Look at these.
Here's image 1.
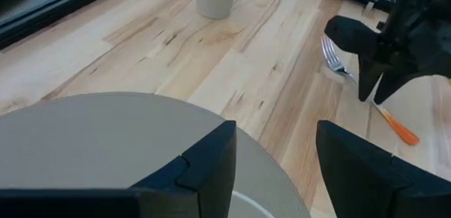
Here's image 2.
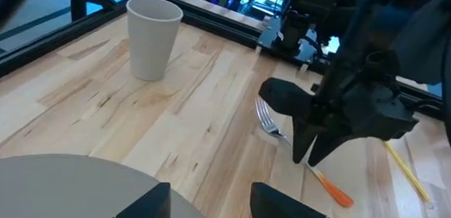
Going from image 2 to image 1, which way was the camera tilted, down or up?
Down
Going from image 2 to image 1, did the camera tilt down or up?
Down
